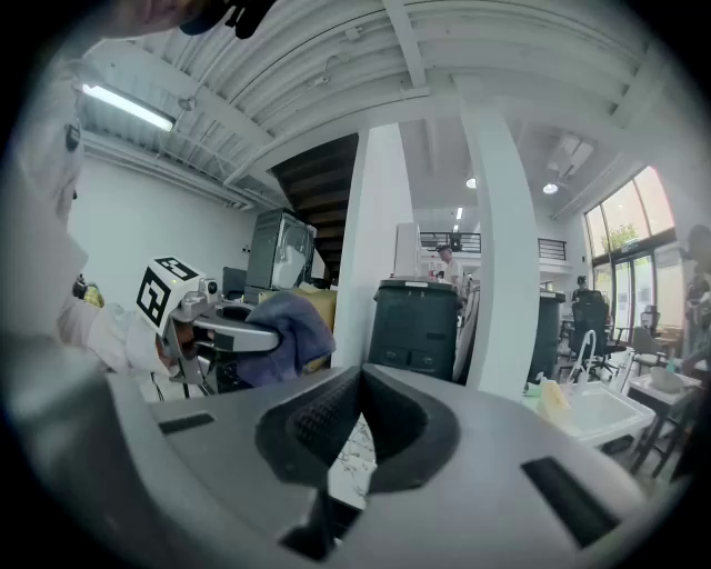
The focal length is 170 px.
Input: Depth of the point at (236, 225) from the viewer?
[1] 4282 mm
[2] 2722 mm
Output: [2] 2722 mm
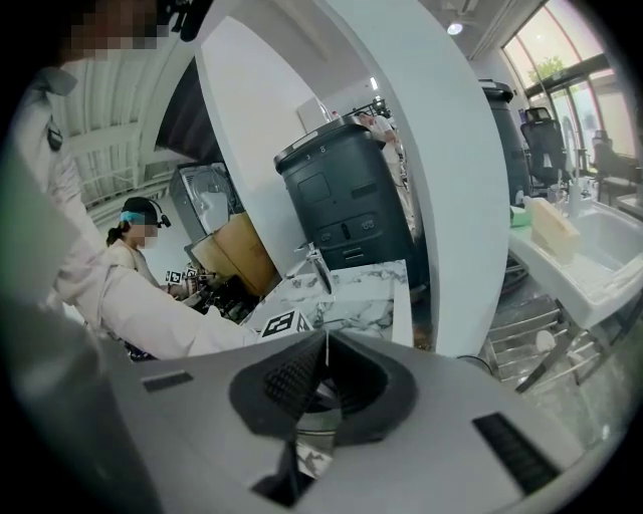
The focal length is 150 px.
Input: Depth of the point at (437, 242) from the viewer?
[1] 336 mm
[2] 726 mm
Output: [1] 336 mm
